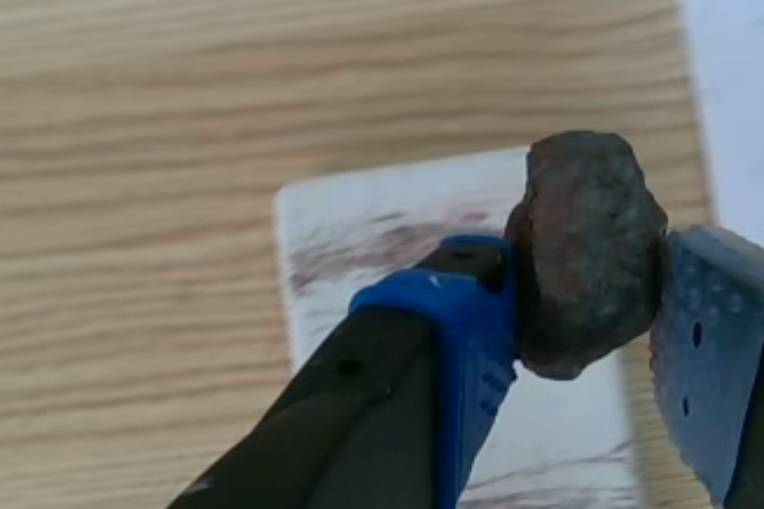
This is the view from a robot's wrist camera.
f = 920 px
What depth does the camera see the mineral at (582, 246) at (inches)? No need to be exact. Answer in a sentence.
The camera sees the mineral at (582, 246) at a depth of 5 inches.
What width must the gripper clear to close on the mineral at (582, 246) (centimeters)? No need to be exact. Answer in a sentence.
The mineral at (582, 246) measures 2 centimeters across.
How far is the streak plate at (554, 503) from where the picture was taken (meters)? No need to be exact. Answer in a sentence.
In camera coordinates, the streak plate at (554, 503) has a depth of 0.17 meters.
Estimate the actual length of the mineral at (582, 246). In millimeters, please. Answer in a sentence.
At full length, the mineral at (582, 246) measures close to 35 millimeters.
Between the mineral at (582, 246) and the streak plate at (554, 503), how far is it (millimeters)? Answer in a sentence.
The streak plate at (554, 503) and the mineral at (582, 246) are 60 millimeters apart.
